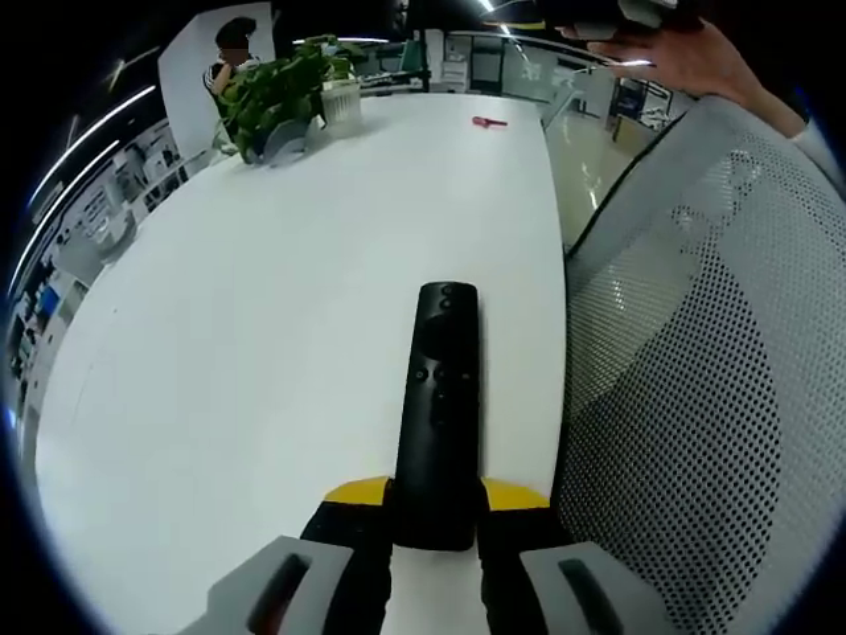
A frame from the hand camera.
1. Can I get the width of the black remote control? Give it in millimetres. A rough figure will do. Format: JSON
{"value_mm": 35}
